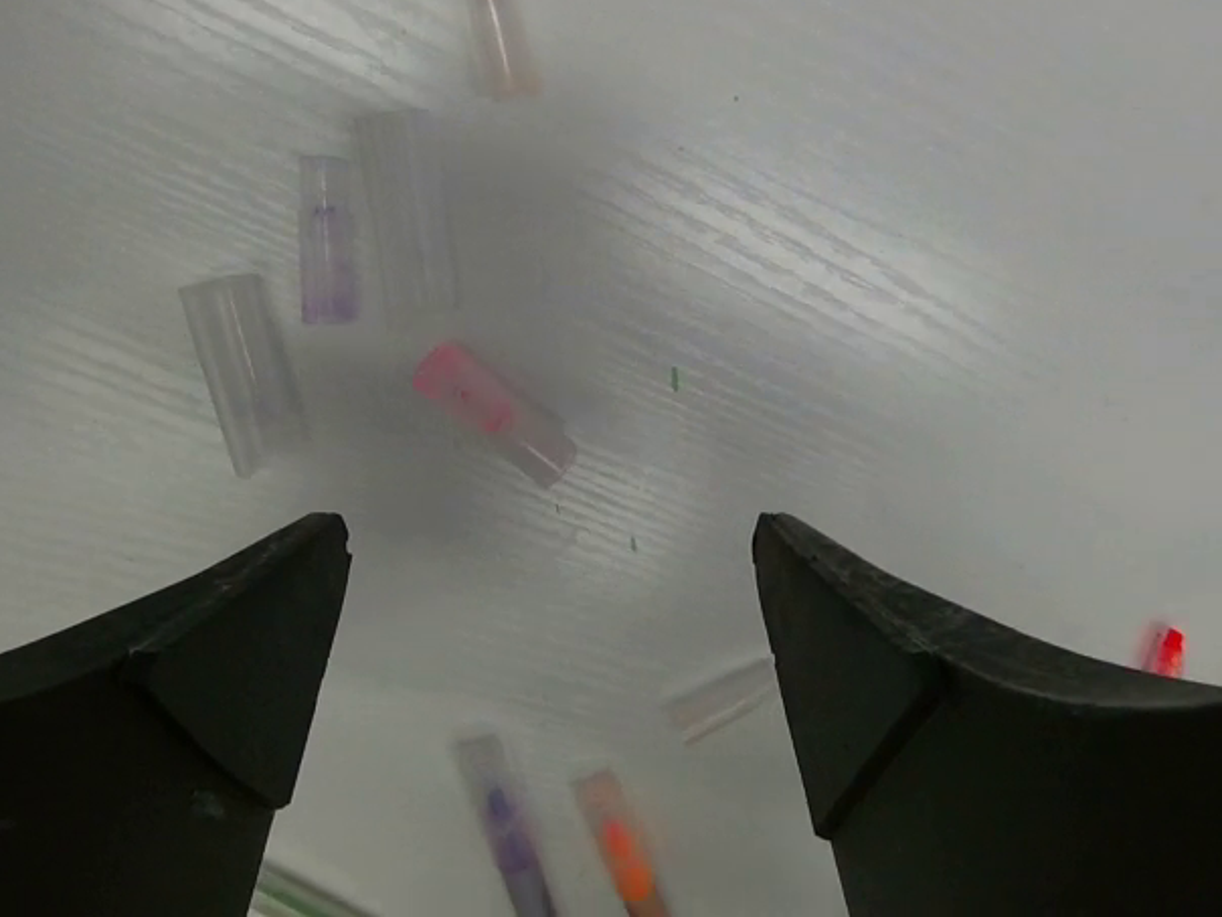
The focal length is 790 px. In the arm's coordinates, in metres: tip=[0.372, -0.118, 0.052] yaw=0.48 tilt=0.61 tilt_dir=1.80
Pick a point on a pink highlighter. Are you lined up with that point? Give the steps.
Pink highlighter: pixel (531, 440)
Going straight down, the gripper lands at: (527, 462)
Error right in the image ~ 0.001 m
Error up in the image ~ 0.005 m
Image right, in the arm's axes = (cos(yaw), sin(yaw)) = (cos(0.48), sin(0.48)) = (0.887, 0.462)
Image up, in the arm's axes = (-sin(yaw), cos(yaw)) = (-0.462, 0.887)
Move = error right * image right + error up * image up = 0.001 * (0.887, 0.462) + 0.005 * (-0.462, 0.887) = (-0.001, 0.005) m
Target = tip + move = (0.372, -0.118) + (-0.001, 0.005) = (0.371, -0.113) m
Length of the move = sqrt((-0.001)**2 + 0.005**2) = 0.005 m
Lined up (within 0.02 m)? 0.005 < 0.02, so yes
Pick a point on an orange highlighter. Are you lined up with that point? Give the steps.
Orange highlighter: pixel (599, 794)
Going straight down, the gripper lands at: (527, 462)
Error right in the image ~ 0.018 m
Error up in the image ~ -0.103 m
Image right, in the arm's axes = (cos(yaw), sin(yaw)) = (cos(0.48), sin(0.48)) = (0.887, 0.462)
Image up, in the arm's axes = (-sin(yaw), cos(yaw)) = (-0.462, 0.887)
Move = error right * image right + error up * image up = 0.018 * (0.887, 0.462) + (-0.103) * (-0.462, 0.887) = (0.064, -0.083) m
Target = tip + move = (0.372, -0.118) + (0.064, -0.083) = (0.436, -0.201) m
Length of the move = sqrt(0.064**2 + (-0.083)**2) = 0.105 m
Lined up (within 0.02 m)? 0.105 >= 0.02, so no
